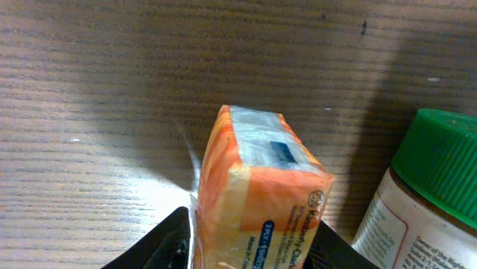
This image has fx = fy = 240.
[request] Checking: how far is the jar from my camera right now?
[reply] The scene depth at the jar is 7.3cm.
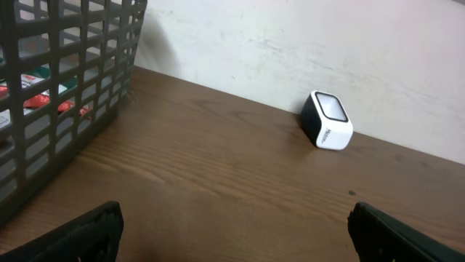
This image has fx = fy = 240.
[request] Checking: how far is the basket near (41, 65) from my camera right now?
[reply] The scene depth at the basket is 16.3cm.
